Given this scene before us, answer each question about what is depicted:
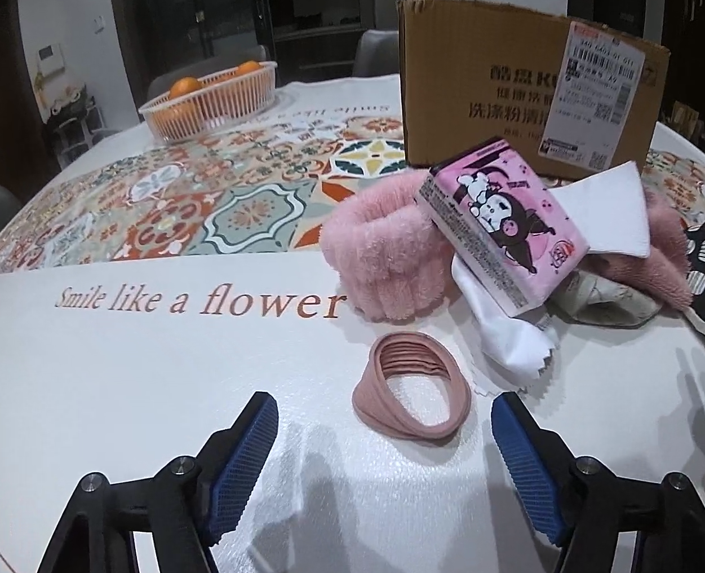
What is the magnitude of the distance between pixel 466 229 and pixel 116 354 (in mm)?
209

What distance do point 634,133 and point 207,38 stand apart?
184.8 cm

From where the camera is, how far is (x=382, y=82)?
58.2cm

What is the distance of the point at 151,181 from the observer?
1.208 ft

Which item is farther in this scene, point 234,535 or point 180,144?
point 180,144

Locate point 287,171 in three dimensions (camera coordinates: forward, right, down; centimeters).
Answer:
(31.2, -6.2, -10.8)

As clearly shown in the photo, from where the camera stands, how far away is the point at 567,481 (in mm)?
60

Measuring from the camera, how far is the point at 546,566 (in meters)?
0.080

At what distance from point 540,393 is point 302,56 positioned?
139.46 inches

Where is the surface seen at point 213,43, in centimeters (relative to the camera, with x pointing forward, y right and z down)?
(239.5, -130.7, -220.7)

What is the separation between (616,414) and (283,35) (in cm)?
362.5

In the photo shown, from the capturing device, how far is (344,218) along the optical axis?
0.156 m

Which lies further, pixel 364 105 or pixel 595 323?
pixel 364 105

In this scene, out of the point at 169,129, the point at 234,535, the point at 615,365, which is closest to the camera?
the point at 234,535

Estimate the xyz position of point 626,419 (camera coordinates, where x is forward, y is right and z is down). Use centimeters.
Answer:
(11.2, 12.4, 6.0)

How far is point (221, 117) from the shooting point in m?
0.464

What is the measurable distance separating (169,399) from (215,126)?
456 millimetres

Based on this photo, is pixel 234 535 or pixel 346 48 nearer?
pixel 234 535

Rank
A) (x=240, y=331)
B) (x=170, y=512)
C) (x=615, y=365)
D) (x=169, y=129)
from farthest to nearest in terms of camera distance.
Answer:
(x=169, y=129), (x=240, y=331), (x=615, y=365), (x=170, y=512)

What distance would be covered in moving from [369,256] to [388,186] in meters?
0.049

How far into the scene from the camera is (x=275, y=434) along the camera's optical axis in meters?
0.115

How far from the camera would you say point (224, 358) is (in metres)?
0.167

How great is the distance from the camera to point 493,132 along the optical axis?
244 millimetres
